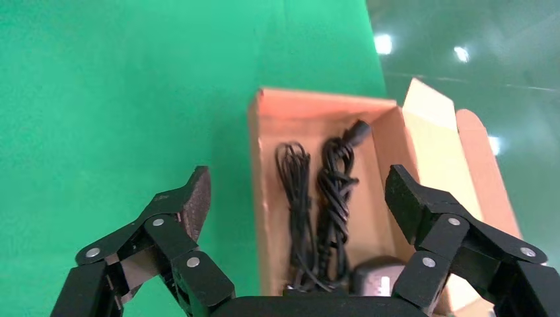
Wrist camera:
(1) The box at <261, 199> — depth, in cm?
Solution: It's 26.5 cm away.
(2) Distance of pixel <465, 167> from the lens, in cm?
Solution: It's 40.4 cm away.
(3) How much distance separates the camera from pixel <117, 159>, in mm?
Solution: Maybe 251 mm.
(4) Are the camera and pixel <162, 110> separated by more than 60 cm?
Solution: Nope
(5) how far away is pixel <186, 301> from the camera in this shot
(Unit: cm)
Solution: Close to 8.0 cm.
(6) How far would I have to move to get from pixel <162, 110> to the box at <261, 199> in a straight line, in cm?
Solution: I get 12.9 cm.
